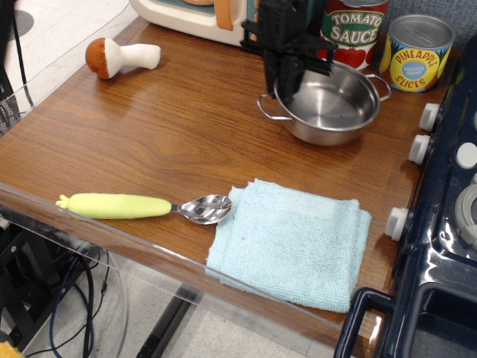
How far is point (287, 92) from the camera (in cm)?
48.9
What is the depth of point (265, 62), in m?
0.49
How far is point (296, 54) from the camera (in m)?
0.47
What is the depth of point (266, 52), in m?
0.48
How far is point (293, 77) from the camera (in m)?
0.48
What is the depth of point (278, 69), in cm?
49.8
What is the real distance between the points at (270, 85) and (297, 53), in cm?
4.4
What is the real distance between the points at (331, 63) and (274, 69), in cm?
5.7
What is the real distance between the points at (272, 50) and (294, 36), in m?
0.03
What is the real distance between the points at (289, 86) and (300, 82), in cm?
2.3
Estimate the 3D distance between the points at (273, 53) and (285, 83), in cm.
3.1
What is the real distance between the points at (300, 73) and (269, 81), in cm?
3.2
